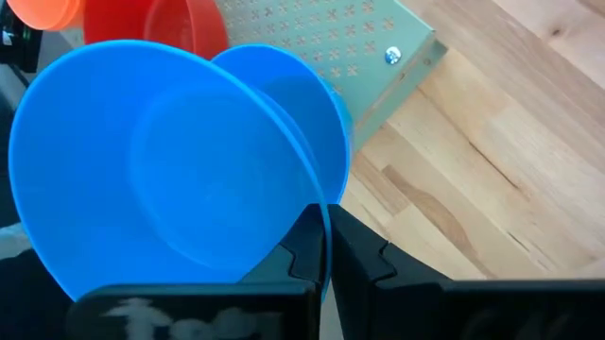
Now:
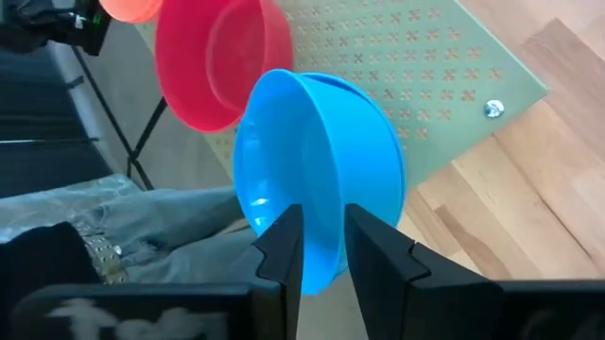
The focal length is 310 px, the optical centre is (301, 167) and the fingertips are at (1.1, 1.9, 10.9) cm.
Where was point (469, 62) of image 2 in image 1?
[365, 16]
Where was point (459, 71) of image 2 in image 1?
[358, 25]
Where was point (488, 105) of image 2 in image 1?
[387, 53]
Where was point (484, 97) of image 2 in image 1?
[383, 46]
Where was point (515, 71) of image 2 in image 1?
[404, 18]
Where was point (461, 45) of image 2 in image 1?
[356, 2]
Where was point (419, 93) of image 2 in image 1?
[328, 53]
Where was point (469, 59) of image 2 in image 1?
[364, 13]
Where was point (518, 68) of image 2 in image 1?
[405, 14]
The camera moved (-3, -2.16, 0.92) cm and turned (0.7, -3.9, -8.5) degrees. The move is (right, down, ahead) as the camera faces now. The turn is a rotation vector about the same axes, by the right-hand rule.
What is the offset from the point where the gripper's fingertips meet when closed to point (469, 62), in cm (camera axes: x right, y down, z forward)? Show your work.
Same point in image 1: (365, 16)
Lens distortion: small
Corrected for the turn = (365, 16) rotated by (-0.7, 3.9, 8.5) degrees = (409, 31)
Shift in x = 409 - 469 = -60 px
Pixels from centre = 409 - 301 = 108 px
Depth = (focal length × move right - pixels from centre × move ahead) / shift = (310 × (-3) - 108 × 0.92) / (-60) = (-930 - 99.36) / (-60) = -1029.36 / (-60) = 17.2 cm
Right of the camera = (x - centre x) × depth / focal length = (469 - 301) × 17.2 / 310 = 9.3 cm
Down from the camera = (y - centre y) × depth / focal length = (62 - 167) × 17.2 / 310 = -5.8 cm
Offset = (right, down, depth) - fingertips = (9.3, -5.8, 17.2) - (1.1, 1.9, 10.9) = (8.2, -7.7, 6.3) cm
Between the fingers? no
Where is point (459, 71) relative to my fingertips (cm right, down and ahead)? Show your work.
Same point in image 1: (358, 25)
Lens distortion: small
Corrected for the turn = (358, 25) rotated by (-0.7, 3.9, 8.5) degrees = (400, 39)
Shift in x = 400 - 459 = -59 px
Pixels from centre = 400 - 301 = 99 px
Depth = (focal length × move right - pixels from centre × move ahead) / shift = (310 × (-3) - 99 × 0.92) / (-59) = (-930 - 91.08) / (-59) = -1021.08 / (-59) = 17.3 cm
Right of the camera ≈ 9.0 cm
Down from the camera ≈ -5.5 cm
Offset = (right, down, depth) - fingertips = (9.0, -5.5, 17.3) - (1.1, 1.9, 10.9) = (7.9, -7.4, 6.4) cm
Between the fingers? no
